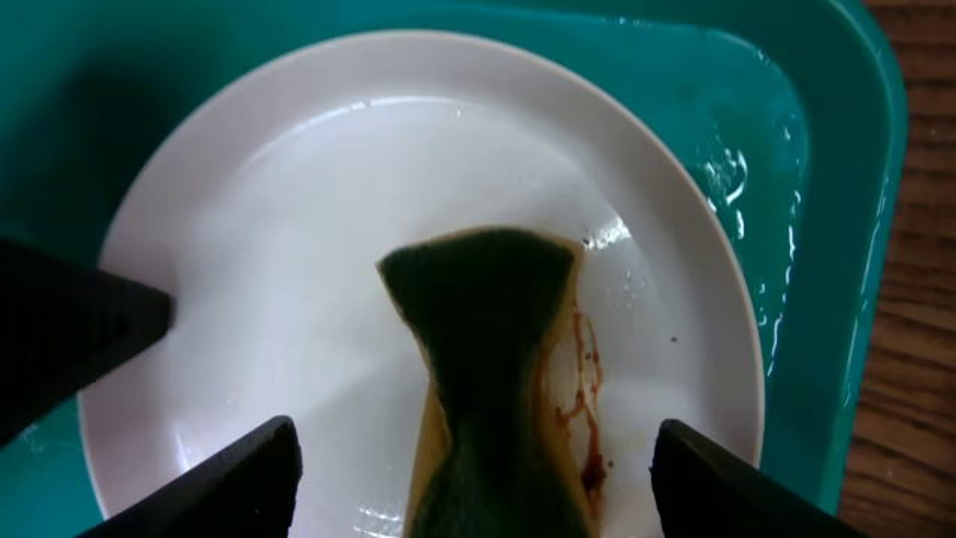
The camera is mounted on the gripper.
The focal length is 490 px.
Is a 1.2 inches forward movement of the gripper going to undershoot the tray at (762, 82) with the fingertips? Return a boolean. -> true
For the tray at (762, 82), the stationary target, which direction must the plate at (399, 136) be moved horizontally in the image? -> right
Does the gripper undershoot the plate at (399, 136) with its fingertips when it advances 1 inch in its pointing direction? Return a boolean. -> true
